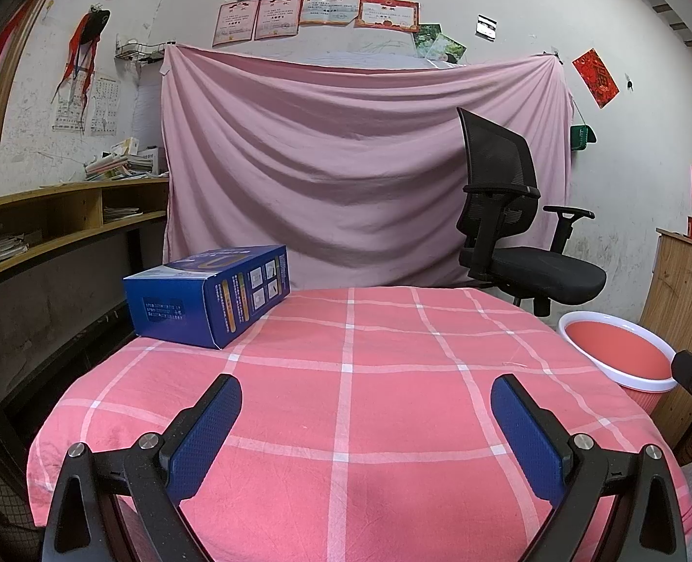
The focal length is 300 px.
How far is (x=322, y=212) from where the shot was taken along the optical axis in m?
1.147

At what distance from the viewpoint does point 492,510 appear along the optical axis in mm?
113

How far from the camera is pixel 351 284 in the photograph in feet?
3.989

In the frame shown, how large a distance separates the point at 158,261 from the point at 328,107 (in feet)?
3.474

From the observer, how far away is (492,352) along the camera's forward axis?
0.964 ft

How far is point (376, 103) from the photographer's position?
3.390 ft

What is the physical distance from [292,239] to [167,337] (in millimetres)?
904

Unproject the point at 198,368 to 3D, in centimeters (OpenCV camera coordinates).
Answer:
(-13.6, 7.8, 24.2)

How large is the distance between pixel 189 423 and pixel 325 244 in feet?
3.650

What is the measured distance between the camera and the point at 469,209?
85.9 cm

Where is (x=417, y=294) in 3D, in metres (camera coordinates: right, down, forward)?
(0.120, 0.023, 0.492)

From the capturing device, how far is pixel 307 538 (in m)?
0.108

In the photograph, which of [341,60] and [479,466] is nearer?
[479,466]

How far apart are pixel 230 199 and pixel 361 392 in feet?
3.551

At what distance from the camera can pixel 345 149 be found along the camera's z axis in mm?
1096

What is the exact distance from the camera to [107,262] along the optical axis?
1.037 meters

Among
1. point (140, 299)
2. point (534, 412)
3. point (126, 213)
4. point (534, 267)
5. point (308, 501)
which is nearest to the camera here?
point (534, 412)

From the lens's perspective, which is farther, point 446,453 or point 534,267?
point 534,267

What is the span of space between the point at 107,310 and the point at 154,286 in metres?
1.195

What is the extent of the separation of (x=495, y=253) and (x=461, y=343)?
624 millimetres

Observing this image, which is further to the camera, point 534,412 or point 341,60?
point 341,60

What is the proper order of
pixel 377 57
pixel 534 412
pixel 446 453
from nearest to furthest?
pixel 534 412, pixel 446 453, pixel 377 57

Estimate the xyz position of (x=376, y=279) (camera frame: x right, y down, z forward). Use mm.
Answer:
(125, -8, 1218)
